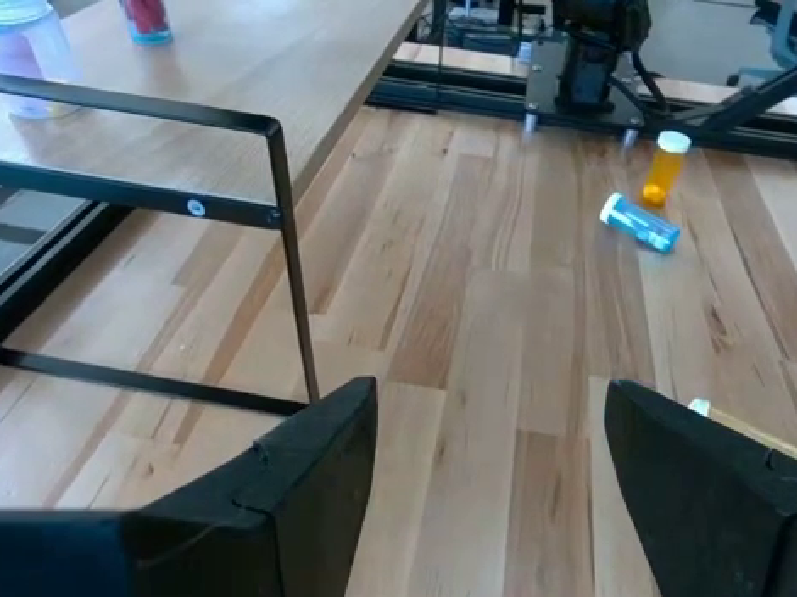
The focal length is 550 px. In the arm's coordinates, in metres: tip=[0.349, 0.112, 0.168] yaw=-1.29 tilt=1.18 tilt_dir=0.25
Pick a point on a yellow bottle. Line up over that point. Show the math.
Yellow bottle: pixel (674, 143)
Where the gripper would land: below the image
Offset right in the image: about 0.186 m
Offset up in the image: about 0.370 m
Image right, in the arm's axes = (cos(yaw), sin(yaw)) = (cos(-1.29), sin(-1.29)) = (0.277, -0.961)
Image up, in the arm's axes = (-sin(yaw), cos(yaw)) = (0.961, 0.277)
Move = offset right * image right + offset up * image up = 0.186 * (0.277, -0.961) + 0.370 * (0.961, 0.277) = (0.407, -0.076) m
Goal = tip + move = (0.349, 0.112) + (0.407, -0.076) = (0.756, 0.036) m
Distance to move = sqrt(0.407^2 + (-0.076)^2) = 0.414 m
Lined up before moving (within 0.02 m)? 0.414 >= 0.02, so no
